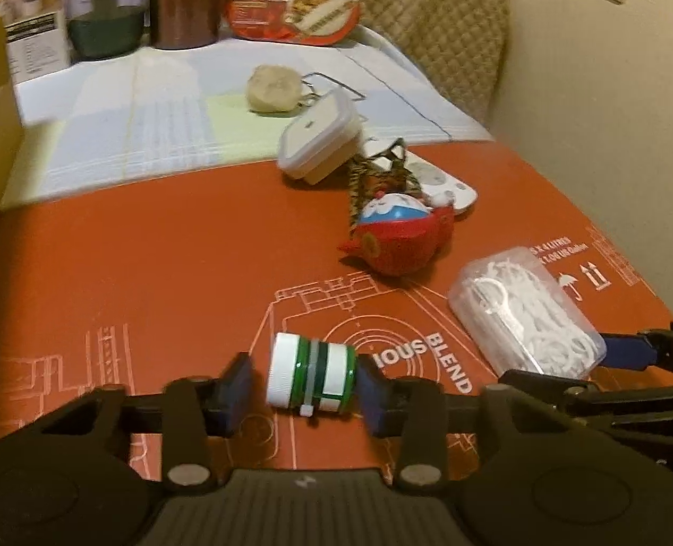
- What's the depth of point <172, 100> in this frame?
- 35.1 cm
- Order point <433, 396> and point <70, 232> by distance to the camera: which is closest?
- Point <433, 396>
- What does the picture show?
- A gripper reaches toward a small green-and-white bottle on a red printed surface, with a clear container of white strands, a red toy-like item and other small objects nearby.
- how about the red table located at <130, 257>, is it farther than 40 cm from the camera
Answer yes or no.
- No
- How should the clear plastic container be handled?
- Gently, by its sides, without squeezing hard
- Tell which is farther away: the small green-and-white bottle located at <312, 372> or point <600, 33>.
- Point <600, 33>
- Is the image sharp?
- No, it's somewhat soft and grainy
